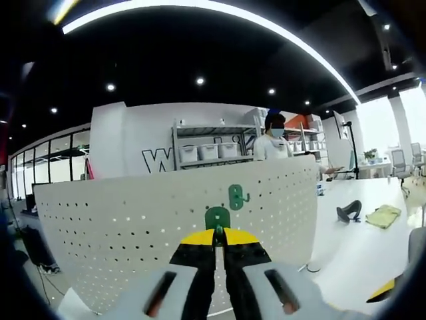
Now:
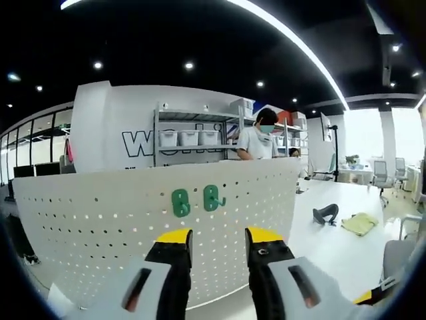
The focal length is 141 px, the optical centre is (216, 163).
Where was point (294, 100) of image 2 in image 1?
[307, 102]
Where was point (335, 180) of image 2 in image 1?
[356, 178]
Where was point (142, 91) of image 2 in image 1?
[158, 110]
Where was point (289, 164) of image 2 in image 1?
[306, 161]
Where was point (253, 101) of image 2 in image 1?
[268, 109]
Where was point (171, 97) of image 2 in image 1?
[187, 113]
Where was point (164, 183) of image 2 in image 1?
[190, 184]
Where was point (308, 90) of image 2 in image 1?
[317, 90]
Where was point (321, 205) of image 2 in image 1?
[345, 203]
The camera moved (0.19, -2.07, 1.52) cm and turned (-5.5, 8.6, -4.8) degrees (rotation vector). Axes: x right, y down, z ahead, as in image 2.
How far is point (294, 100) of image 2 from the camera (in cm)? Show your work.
In image 1: (307, 102)
Lens distortion: too large to triangulate
Depth by eye ≈ 367.0 cm
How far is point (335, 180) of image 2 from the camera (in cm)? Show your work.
In image 1: (356, 178)
Lens distortion: too large to triangulate
Depth by eye ≈ 142.0 cm
